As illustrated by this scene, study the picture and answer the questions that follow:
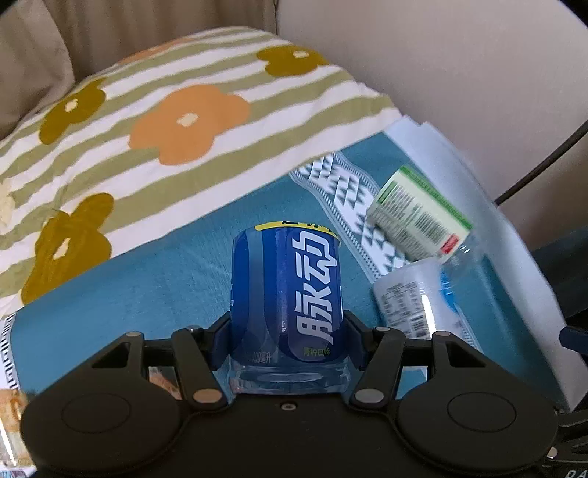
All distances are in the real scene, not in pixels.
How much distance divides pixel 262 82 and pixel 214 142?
0.251 m

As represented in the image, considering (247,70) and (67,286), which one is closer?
(67,286)

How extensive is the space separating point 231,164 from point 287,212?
300mm

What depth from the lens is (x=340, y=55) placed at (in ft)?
2.563

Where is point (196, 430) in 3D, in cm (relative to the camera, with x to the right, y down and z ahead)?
(-2.0, 3.9, 4.9)

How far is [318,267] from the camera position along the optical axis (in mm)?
127

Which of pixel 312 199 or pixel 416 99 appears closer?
pixel 312 199

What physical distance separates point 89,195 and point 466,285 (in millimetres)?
671

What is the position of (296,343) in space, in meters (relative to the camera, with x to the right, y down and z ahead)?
(0.003, 0.037, 0.113)

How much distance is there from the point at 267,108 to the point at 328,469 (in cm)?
65.5

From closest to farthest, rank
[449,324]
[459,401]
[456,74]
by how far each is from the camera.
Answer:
[459,401] < [449,324] < [456,74]

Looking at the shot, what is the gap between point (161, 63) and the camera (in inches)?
25.12

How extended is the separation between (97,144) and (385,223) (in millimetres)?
673

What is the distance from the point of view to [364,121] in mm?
508

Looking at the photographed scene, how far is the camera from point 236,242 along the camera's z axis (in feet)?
0.441

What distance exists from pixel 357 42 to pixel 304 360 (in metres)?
0.963

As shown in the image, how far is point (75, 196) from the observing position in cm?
46.3

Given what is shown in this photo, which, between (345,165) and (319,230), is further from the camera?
(345,165)

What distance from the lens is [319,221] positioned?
258mm

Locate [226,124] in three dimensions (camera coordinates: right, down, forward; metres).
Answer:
(-0.140, -0.292, 0.551)

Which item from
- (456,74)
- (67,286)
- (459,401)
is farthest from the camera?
(456,74)

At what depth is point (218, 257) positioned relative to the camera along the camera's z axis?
23.6 cm

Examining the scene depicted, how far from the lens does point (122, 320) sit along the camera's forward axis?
0.206 m
